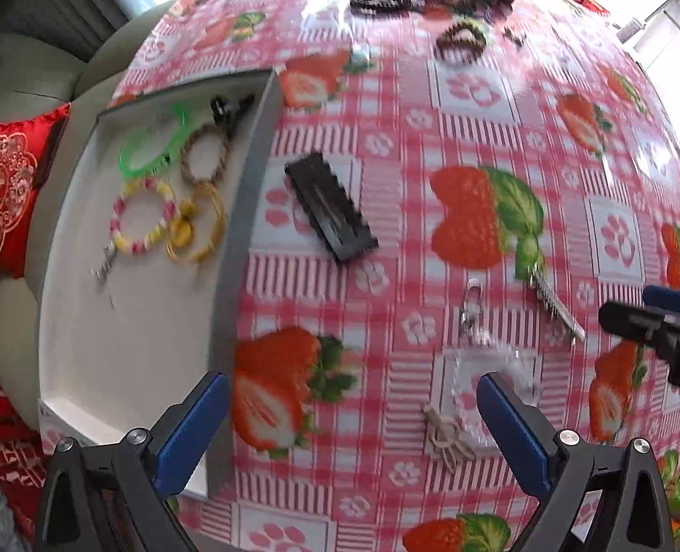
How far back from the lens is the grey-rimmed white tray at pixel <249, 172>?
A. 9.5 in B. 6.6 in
B
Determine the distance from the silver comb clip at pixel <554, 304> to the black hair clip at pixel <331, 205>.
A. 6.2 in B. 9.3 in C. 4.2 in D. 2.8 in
A
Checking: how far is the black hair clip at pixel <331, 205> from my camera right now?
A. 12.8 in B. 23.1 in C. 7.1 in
C
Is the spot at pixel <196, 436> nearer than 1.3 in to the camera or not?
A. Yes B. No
B
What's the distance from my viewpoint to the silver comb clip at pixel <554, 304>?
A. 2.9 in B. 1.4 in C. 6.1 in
C
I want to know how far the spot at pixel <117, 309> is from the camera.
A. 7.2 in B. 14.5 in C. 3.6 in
A
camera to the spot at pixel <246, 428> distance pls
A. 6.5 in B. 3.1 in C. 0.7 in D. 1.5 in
A
